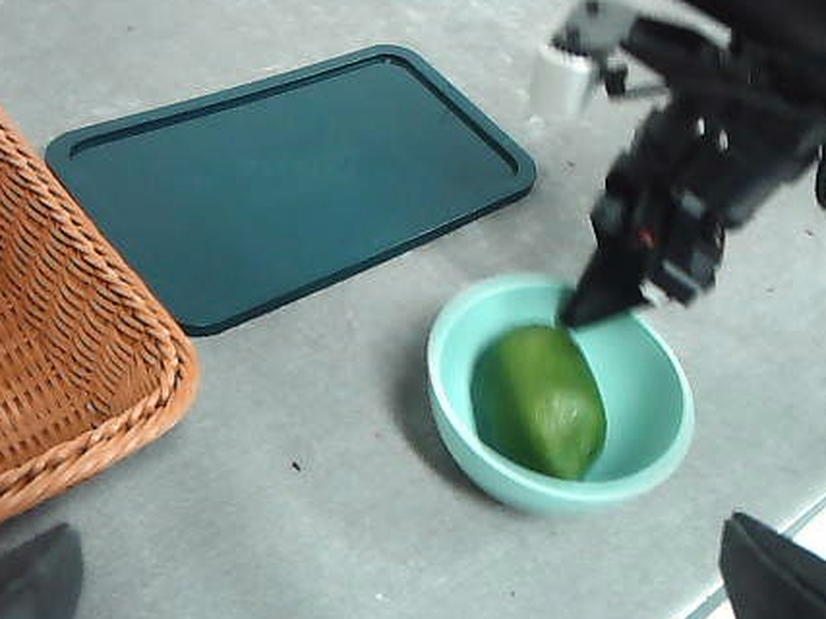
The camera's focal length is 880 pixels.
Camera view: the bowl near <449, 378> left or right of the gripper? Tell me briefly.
Easy: right.
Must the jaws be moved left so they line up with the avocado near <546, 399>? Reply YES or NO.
NO
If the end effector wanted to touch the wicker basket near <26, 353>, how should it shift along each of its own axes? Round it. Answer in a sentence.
Shift 17 cm left, 8 cm down and 27 cm forward.
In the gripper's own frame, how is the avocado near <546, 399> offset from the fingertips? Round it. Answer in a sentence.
The hand-frame displacement from the fingertips to the avocado near <546, 399> is 6 cm right, 10 cm down and 26 cm forward.
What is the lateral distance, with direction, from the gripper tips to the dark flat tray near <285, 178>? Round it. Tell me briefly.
Around 7 cm left.
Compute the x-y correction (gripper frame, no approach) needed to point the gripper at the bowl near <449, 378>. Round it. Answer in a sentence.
The alignment correction needed for the bowl near <449, 378> in the gripper's own frame is 2 cm right and 9 cm down.
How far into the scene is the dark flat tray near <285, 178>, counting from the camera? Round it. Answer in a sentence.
I'd say 52 cm.
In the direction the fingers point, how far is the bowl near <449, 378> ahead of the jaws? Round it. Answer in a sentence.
That'd be 27 cm.
